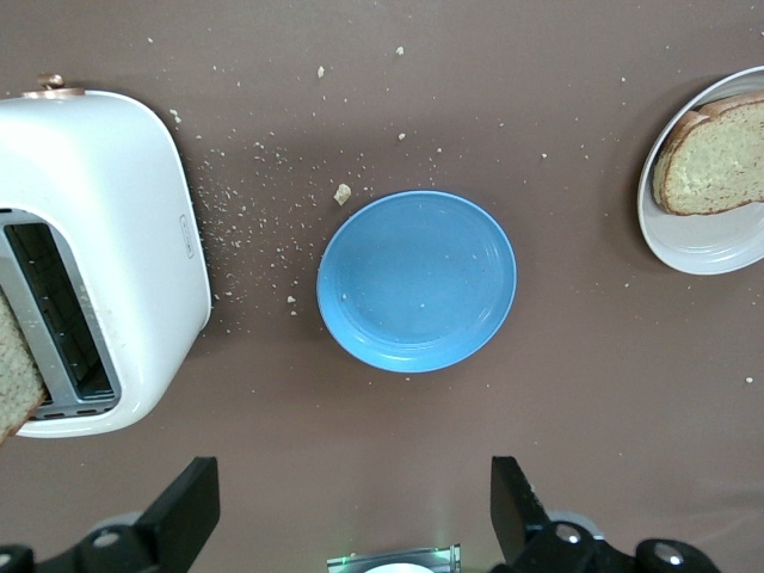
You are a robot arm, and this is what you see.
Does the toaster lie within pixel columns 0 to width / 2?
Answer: Yes.
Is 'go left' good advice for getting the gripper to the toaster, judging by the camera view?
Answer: Yes.
